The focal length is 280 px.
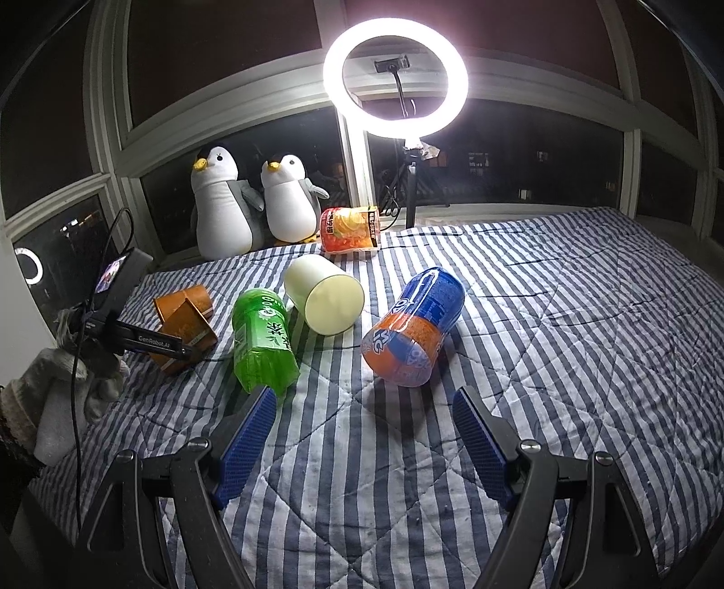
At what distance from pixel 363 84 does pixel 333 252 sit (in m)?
0.382

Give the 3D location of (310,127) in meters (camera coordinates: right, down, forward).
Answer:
(-0.129, -0.454, 0.564)

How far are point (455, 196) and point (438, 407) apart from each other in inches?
24.15

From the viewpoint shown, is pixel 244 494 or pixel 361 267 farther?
pixel 361 267

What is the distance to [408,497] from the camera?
166 millimetres

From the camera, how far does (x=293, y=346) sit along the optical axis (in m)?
0.322

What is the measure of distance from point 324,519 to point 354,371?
14.8 cm

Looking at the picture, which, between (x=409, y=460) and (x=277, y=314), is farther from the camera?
(x=277, y=314)

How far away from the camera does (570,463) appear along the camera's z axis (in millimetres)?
62

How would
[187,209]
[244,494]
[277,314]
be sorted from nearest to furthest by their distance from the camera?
[244,494], [277,314], [187,209]

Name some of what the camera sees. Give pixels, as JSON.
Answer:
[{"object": "ring light", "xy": [396, 75]}]

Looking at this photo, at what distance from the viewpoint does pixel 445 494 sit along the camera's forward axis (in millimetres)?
162

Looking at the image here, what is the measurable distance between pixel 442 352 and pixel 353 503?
17.2cm

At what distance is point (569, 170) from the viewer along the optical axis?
57.4 cm

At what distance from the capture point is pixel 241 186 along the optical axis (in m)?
0.563

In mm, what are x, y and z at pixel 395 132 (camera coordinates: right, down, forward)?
(64, -362, 469)

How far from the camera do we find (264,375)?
0.799ft

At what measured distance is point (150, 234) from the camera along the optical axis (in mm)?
692
